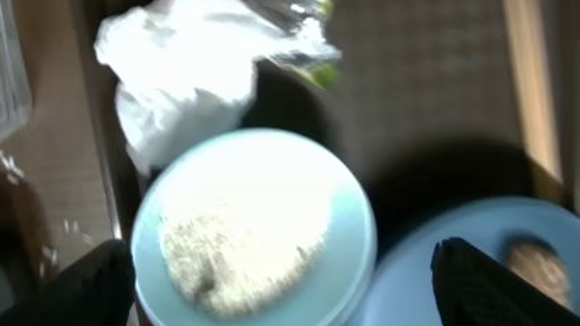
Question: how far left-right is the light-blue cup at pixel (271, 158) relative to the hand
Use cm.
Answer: Left: 0.6cm

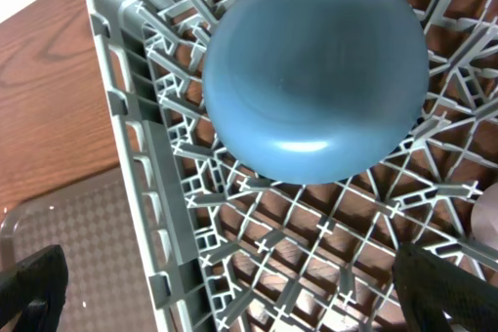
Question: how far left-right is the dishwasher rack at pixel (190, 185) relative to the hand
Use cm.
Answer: Left: 5.1cm

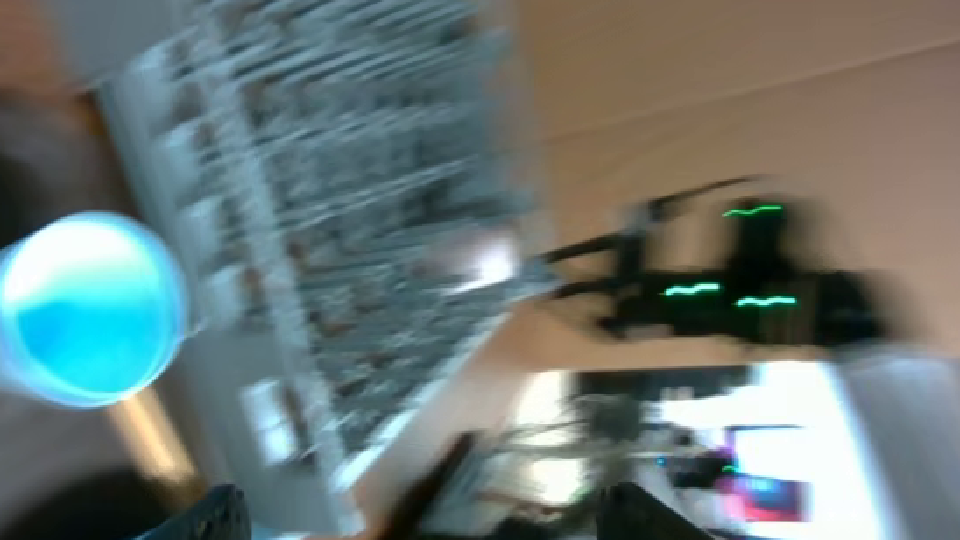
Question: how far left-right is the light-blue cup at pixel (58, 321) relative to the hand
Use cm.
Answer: Left: 17.6cm

